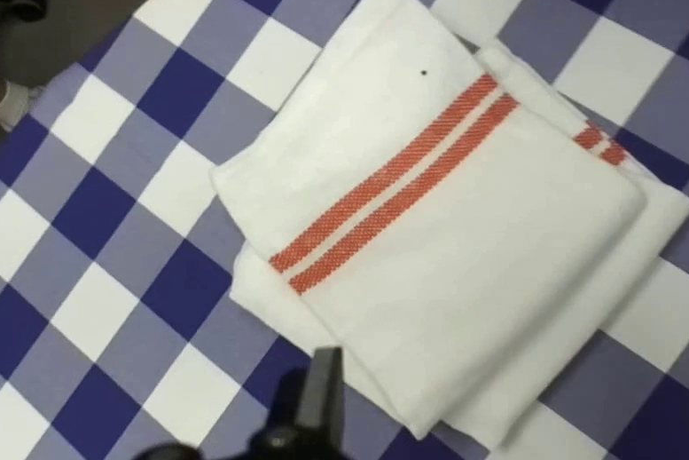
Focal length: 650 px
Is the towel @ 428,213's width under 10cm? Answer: no
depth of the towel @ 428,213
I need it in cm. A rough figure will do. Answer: I'd estimate 33cm.
